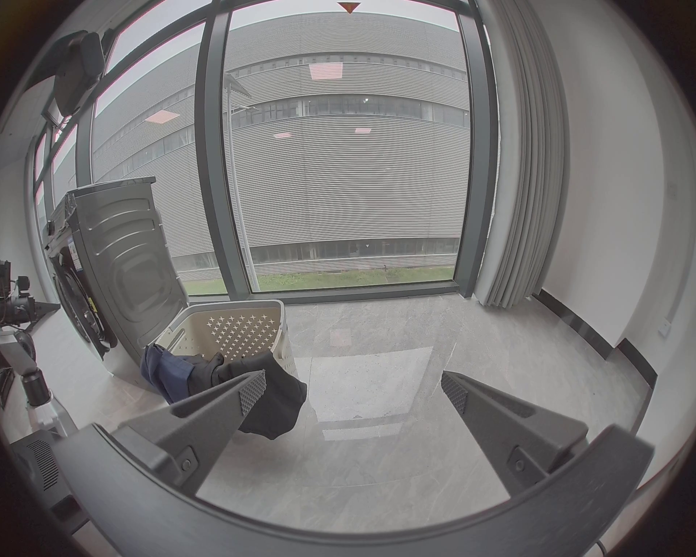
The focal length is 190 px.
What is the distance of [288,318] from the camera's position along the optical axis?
40.72 inches

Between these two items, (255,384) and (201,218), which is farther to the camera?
(201,218)

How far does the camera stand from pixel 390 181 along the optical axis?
94.9 cm

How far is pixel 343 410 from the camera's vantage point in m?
0.564

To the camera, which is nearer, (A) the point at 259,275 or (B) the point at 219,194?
(B) the point at 219,194

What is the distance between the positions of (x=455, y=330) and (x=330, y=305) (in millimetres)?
718

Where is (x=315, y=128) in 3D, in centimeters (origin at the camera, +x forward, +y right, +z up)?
(79.7, -16.5, 76.1)

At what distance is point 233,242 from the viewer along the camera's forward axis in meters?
0.980

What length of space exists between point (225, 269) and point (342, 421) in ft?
3.053

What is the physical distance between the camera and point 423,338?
85.5 centimetres

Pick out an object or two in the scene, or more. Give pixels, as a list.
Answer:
- pale curtain [526,181]

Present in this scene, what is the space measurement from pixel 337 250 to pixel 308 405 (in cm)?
81.1

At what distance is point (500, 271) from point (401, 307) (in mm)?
619

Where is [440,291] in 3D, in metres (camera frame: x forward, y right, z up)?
(1.193, 0.617, -0.087)

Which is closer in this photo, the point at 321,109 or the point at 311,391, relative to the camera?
the point at 311,391

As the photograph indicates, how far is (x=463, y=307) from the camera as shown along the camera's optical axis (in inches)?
41.23

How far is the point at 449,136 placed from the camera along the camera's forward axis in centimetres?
83.6

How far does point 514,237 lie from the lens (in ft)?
2.602
